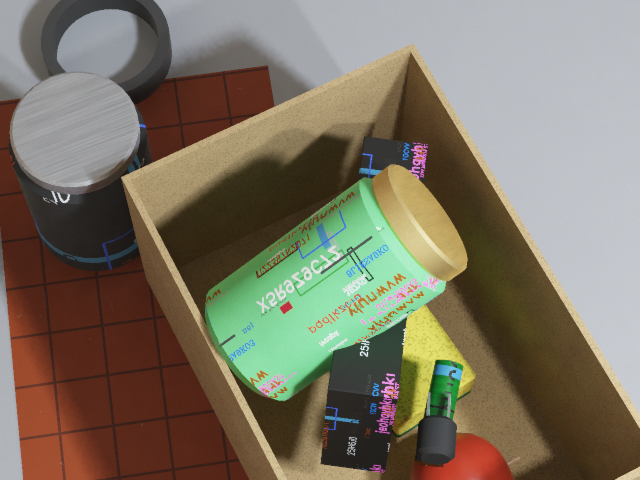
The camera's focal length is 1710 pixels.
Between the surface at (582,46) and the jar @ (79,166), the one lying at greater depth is the surface at (582,46).
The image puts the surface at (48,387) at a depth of 1.154 metres.
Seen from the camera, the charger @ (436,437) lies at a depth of 1.030 metres.
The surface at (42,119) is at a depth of 1.072 metres.
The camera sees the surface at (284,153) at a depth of 1.102 metres.
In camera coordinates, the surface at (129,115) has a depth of 1.074 metres.
